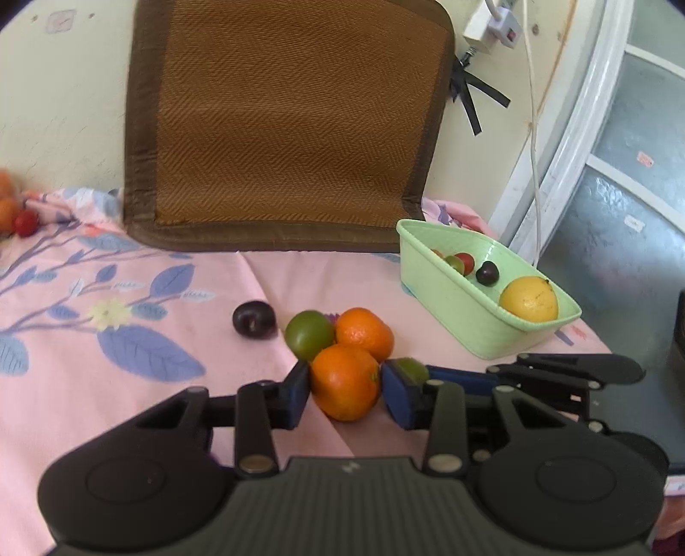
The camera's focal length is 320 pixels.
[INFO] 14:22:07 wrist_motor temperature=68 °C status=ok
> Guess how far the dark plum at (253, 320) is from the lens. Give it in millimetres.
Around 181 millimetres.
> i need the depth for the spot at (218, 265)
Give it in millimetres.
It's 248 millimetres away.
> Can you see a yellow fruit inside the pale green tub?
Yes, there is one.
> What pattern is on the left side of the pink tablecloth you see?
It has blue leaves on branches with a pale flower.
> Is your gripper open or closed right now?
It is partly open, with an orange fruit between its fingertips.
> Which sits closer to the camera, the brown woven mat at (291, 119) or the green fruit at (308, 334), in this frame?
Should be the green fruit.
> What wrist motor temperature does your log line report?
68 °C
